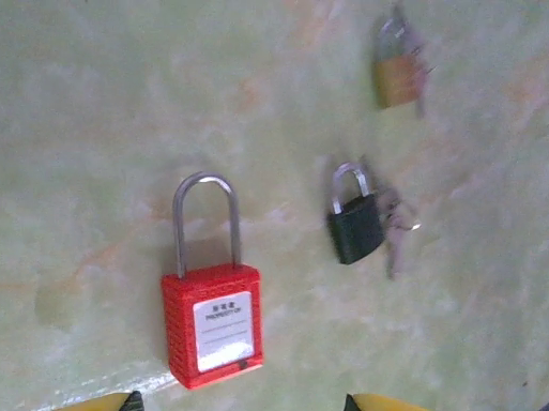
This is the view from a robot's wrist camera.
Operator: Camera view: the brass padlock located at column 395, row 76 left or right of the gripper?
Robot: Right
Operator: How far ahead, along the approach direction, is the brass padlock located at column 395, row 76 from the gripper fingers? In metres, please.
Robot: 0.174 m
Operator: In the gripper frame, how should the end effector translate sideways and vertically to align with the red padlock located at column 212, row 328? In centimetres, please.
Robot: 1.3 cm to the left, then 3.8 cm down
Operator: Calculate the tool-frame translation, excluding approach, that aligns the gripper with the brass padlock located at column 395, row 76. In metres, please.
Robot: 0.079 m to the right, then 0.048 m up
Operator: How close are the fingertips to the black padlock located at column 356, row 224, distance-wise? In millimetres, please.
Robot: 146 mm
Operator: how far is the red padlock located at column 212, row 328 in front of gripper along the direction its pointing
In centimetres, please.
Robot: 6.8 cm
